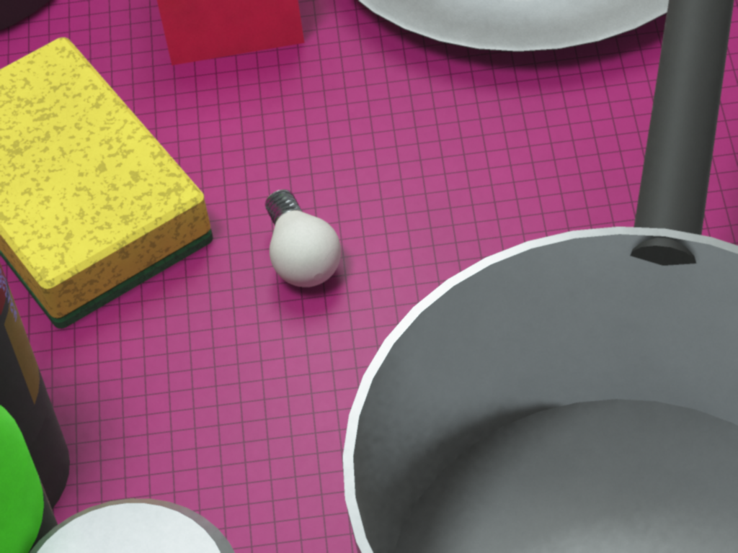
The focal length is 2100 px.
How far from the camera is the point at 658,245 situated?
66.5 cm

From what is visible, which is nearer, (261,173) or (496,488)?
(496,488)

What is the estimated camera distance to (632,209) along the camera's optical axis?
794 millimetres

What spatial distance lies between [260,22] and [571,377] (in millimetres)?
216

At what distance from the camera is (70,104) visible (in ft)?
2.664

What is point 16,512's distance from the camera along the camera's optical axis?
577mm

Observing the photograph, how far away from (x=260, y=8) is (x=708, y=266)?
25.1 cm

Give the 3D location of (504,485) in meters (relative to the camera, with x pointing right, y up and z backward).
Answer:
(0.047, -0.072, -0.721)

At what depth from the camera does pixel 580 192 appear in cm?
80.1

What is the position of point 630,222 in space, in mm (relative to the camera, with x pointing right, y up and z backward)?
(99, 21, -790)

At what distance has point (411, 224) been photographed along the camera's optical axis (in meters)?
0.798

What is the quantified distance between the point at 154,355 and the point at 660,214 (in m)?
0.205

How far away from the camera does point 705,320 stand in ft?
2.271

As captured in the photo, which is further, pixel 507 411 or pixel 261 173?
pixel 261 173

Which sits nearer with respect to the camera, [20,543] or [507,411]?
[20,543]

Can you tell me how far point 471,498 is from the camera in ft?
2.358

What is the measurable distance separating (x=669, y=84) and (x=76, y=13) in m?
0.296

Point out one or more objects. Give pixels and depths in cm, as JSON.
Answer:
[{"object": "sponge", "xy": [86, 188], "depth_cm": 78.5}]
